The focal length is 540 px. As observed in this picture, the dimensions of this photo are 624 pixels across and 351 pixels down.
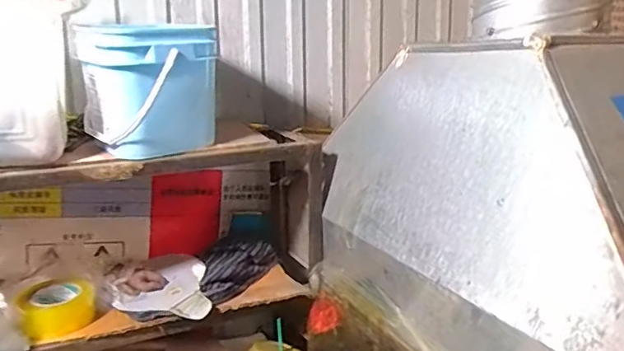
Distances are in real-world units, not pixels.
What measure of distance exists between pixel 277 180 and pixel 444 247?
0.535 m

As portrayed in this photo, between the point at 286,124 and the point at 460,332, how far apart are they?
69.5 cm

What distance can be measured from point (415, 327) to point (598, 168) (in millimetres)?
351

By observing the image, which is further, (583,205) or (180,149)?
(180,149)

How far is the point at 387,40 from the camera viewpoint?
1.334 metres

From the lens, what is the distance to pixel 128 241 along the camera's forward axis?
3.698 feet

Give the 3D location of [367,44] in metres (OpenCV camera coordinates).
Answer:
(0.135, -0.317, 1.321)

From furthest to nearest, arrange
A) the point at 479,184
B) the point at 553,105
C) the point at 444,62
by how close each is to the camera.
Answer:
the point at 444,62 → the point at 479,184 → the point at 553,105

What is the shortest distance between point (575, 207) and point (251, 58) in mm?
836

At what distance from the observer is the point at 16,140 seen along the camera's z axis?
0.761 m

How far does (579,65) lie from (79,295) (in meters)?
0.857

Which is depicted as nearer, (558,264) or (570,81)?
(558,264)

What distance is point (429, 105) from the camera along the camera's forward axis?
2.824 feet

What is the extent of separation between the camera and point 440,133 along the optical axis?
818 millimetres

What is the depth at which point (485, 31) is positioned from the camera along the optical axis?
2.689 ft

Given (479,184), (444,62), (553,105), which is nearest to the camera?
(553,105)

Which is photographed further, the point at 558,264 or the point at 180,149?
the point at 180,149

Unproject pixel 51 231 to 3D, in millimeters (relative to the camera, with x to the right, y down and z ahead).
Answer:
(-505, 109, 1054)

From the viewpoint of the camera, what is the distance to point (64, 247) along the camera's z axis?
1.074m

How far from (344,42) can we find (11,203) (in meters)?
0.792

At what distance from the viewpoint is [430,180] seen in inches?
31.75

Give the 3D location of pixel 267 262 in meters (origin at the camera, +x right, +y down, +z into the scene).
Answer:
(-0.095, 0.184, 1.152)

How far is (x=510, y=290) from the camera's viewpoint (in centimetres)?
62.7
